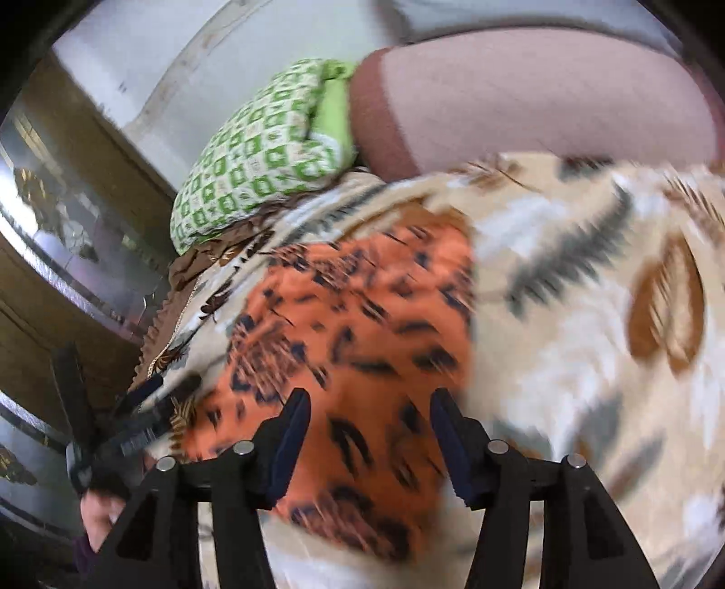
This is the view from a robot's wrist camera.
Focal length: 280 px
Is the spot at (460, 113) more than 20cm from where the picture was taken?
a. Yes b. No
a.

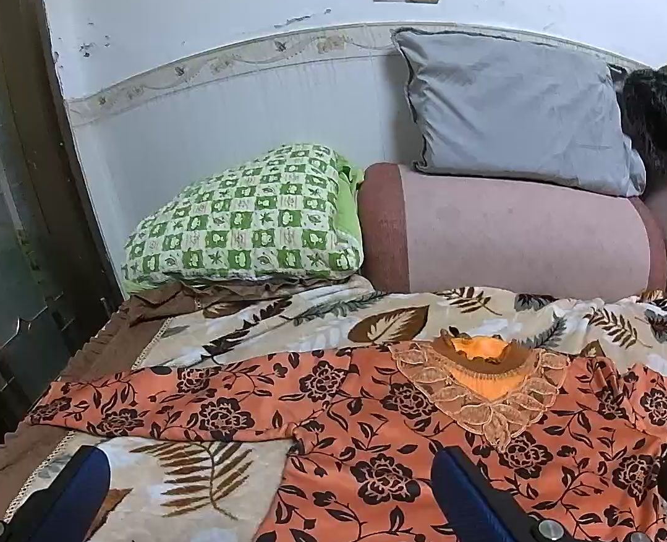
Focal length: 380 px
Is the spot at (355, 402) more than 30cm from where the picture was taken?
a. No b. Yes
b.

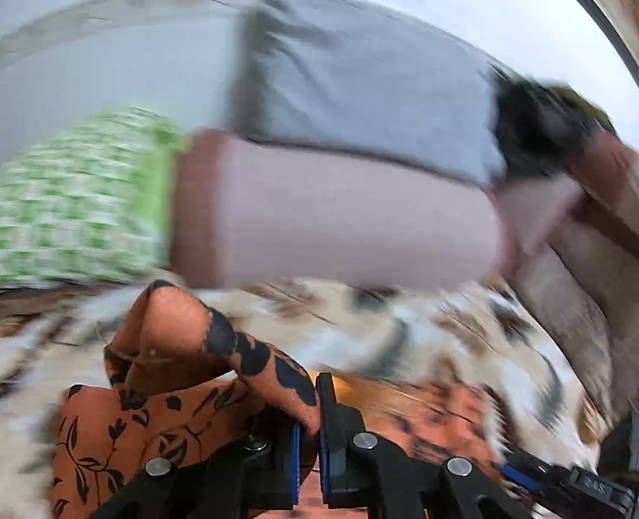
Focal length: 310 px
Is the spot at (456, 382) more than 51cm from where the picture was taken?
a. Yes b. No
b.

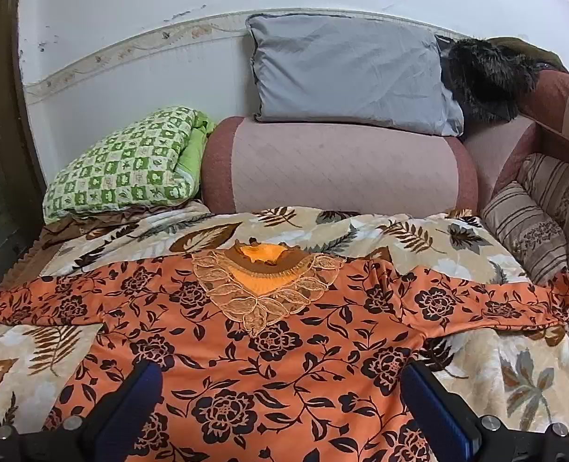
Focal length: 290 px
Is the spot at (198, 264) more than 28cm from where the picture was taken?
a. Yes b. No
a.

